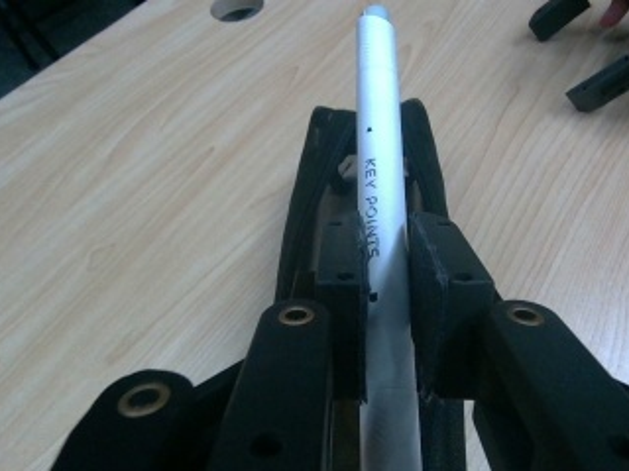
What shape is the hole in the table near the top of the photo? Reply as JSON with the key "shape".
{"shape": "round"}

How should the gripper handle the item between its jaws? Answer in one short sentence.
Keep a gentle but firm hold on its sides so that it doesn't slip or roll.

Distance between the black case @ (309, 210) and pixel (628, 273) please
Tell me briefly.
Best guess: 180 mm.

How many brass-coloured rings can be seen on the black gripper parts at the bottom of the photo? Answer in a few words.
Three brass-coloured rings.

